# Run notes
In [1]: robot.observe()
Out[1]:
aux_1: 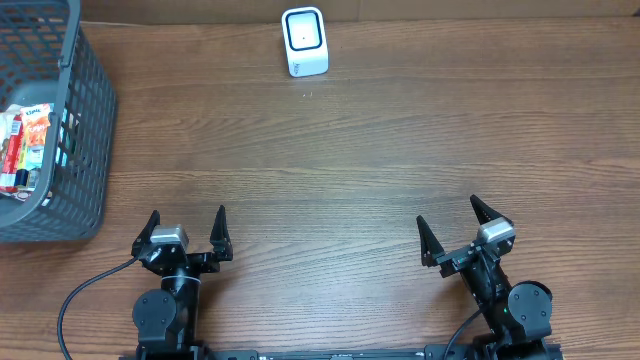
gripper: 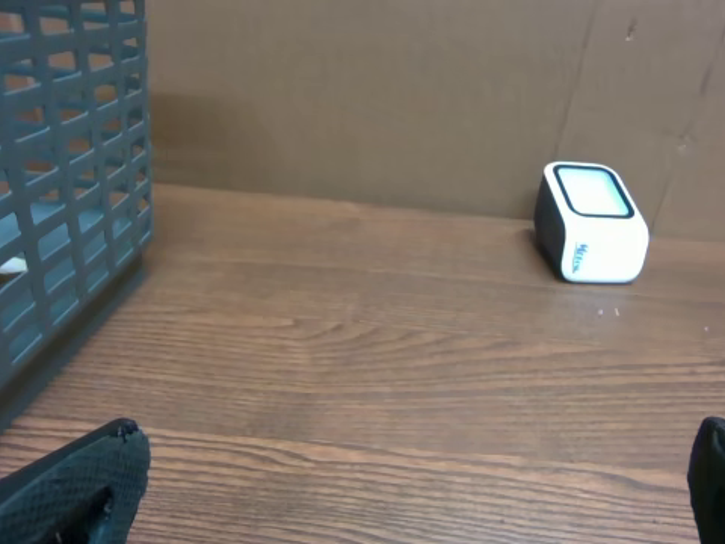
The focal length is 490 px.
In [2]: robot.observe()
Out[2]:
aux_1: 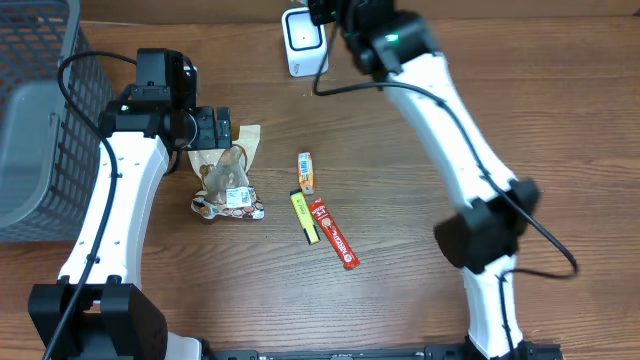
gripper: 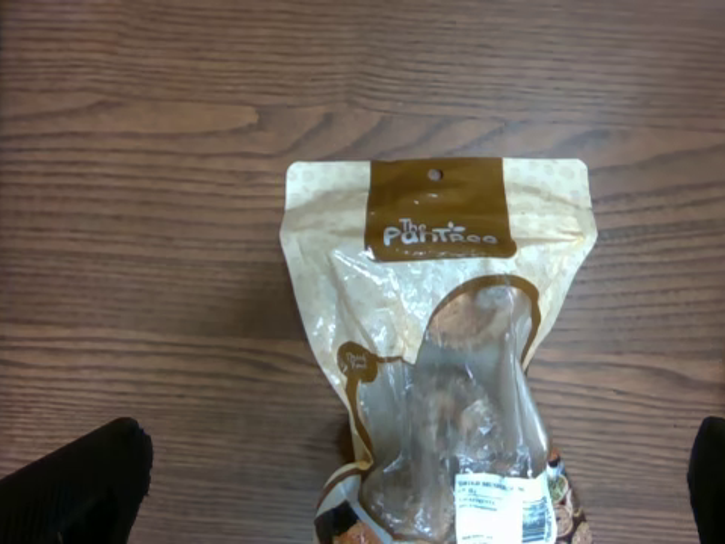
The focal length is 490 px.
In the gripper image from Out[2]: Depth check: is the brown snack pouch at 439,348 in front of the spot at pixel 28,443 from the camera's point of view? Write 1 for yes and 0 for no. 1
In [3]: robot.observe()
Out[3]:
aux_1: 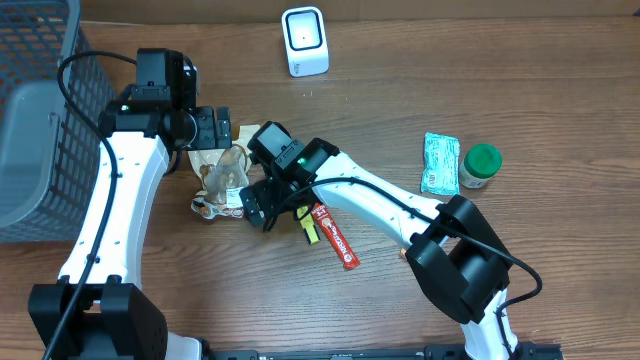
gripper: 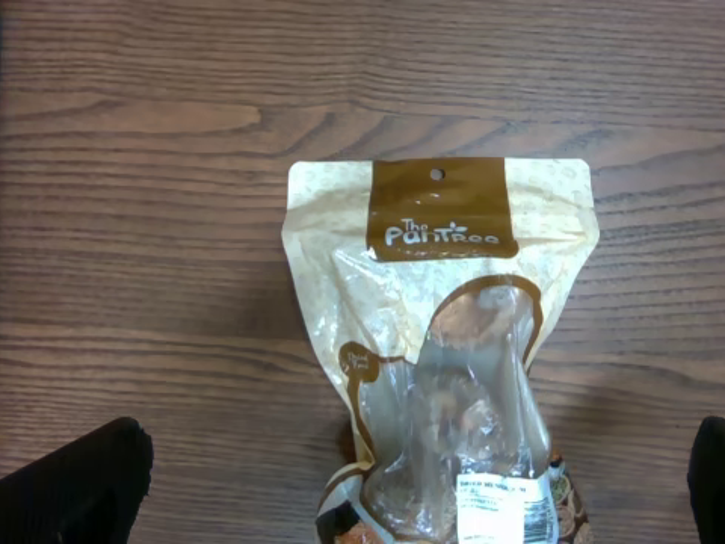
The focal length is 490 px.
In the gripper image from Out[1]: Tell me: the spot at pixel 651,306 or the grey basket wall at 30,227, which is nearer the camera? The grey basket wall at 30,227
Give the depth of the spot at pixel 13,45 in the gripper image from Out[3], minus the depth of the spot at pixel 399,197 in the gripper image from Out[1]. -35.1 cm
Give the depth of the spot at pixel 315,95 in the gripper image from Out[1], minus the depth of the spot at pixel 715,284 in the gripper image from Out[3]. 34.4 cm
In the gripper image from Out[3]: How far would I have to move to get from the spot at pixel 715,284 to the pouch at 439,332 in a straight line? 15.2 cm
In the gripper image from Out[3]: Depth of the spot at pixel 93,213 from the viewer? 27.5 cm
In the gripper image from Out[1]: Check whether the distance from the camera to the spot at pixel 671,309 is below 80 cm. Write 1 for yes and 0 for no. 1
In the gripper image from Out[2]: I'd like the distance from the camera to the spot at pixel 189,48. 26.9 cm
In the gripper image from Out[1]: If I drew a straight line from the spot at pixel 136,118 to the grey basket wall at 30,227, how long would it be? 15.7 cm
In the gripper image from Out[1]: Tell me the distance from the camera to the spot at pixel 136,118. 40.2 cm
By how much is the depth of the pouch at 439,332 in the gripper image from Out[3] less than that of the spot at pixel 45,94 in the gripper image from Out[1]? 4.3 cm
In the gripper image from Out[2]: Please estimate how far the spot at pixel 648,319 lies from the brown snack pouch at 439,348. 11.7 cm
